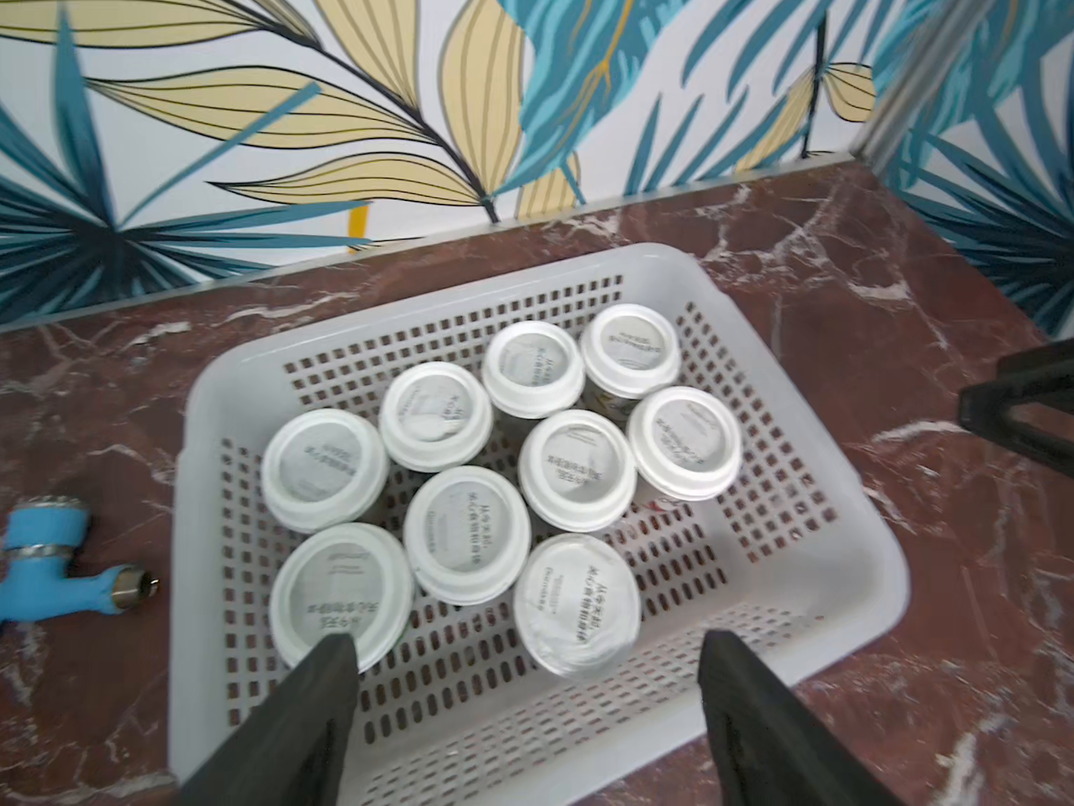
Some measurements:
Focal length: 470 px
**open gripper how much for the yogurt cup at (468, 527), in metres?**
0.069 m

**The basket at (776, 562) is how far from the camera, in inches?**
12.0 in

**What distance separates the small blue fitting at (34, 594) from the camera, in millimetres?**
295 mm

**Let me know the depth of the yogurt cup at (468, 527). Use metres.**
0.274 m

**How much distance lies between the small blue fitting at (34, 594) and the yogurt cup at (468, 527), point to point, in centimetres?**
28.0 cm

